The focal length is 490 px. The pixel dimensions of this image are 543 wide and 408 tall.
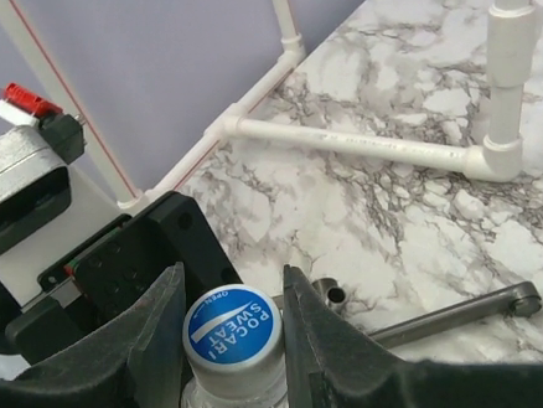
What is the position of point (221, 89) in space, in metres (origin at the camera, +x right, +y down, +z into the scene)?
(-0.079, -0.180, 0.769)

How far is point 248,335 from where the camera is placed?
13.5 centimetres

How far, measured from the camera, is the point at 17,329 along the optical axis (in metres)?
0.174

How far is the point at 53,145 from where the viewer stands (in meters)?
0.183

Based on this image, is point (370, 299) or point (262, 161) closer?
point (370, 299)

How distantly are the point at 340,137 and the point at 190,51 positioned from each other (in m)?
0.284

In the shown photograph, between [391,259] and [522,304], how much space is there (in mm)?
139

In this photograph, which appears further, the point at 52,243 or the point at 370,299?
the point at 370,299

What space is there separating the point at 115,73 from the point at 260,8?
240 mm

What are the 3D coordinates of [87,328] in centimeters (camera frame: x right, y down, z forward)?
(-7.9, 5.3, 20.4)

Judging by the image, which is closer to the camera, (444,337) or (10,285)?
(10,285)

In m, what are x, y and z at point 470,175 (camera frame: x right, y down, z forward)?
(0.199, -0.028, 0.492)

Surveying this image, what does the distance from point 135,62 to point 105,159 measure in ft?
0.714

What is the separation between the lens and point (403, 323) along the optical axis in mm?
440

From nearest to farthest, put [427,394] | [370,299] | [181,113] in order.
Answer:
1. [427,394]
2. [370,299]
3. [181,113]

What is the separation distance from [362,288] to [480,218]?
0.135 metres

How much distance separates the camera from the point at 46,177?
172 mm

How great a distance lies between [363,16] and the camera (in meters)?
0.748

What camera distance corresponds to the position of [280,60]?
767 mm

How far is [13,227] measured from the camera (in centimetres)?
17.9

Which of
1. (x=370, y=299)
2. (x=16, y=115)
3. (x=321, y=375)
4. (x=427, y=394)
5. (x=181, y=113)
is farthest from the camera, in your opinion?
(x=181, y=113)

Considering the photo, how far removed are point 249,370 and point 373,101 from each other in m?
0.560

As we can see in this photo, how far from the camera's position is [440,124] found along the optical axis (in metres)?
0.565
